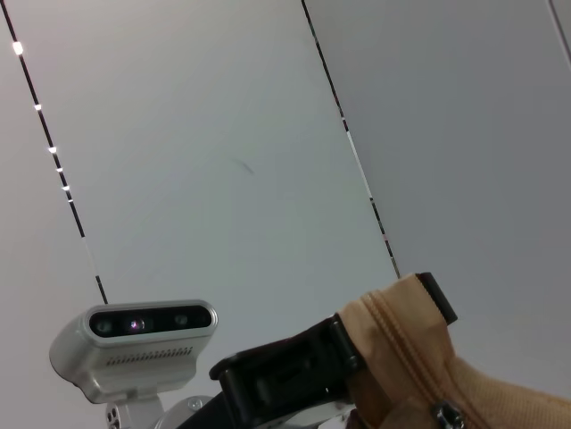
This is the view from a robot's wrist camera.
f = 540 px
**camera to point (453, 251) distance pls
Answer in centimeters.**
Estimated at 68.0 cm.

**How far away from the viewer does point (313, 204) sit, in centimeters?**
It's about 76.7 cm away.

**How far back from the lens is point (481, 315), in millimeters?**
It's about 666 mm away.

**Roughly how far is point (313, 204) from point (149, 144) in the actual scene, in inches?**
Close to 9.4 in.

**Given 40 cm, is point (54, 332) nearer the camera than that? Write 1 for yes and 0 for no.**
0

